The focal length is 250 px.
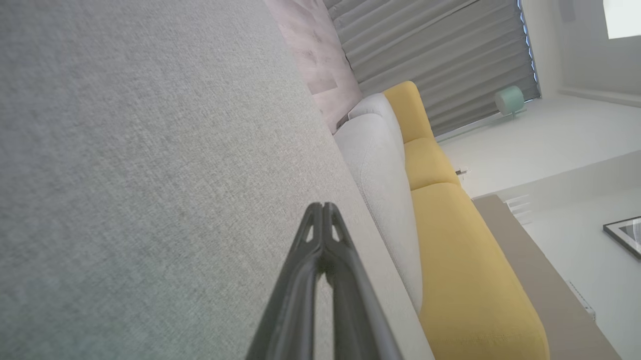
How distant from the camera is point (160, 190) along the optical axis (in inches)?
4.97

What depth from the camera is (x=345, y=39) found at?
3236 millimetres

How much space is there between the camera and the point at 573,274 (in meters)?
1.28

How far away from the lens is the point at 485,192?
1.84 meters

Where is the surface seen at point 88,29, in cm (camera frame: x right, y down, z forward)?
(-11.8, -8.2, 11.7)

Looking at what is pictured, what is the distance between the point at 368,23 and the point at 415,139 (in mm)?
1707

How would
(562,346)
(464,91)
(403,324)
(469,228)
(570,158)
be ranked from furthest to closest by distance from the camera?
(464,91)
(570,158)
(469,228)
(562,346)
(403,324)

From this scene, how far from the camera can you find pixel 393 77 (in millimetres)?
3305

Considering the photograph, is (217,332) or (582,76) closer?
(217,332)

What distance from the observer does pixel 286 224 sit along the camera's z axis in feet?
0.66

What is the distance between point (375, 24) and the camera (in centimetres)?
309.2

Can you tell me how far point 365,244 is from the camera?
1.132 ft

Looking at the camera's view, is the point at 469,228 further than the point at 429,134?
No

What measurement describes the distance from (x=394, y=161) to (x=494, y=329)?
745 mm

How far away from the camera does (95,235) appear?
9.9cm

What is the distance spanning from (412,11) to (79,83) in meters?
3.78

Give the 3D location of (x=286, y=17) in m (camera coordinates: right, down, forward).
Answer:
(-0.222, -1.153, 1.592)

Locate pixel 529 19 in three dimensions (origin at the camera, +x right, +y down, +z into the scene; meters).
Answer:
(2.347, -1.944, 2.606)

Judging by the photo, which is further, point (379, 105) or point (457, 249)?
point (379, 105)

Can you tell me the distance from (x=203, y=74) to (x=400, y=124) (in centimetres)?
279.7

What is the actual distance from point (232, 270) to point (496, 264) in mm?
1087

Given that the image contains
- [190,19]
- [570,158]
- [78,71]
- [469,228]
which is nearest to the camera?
[78,71]

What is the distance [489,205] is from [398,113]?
1419 mm
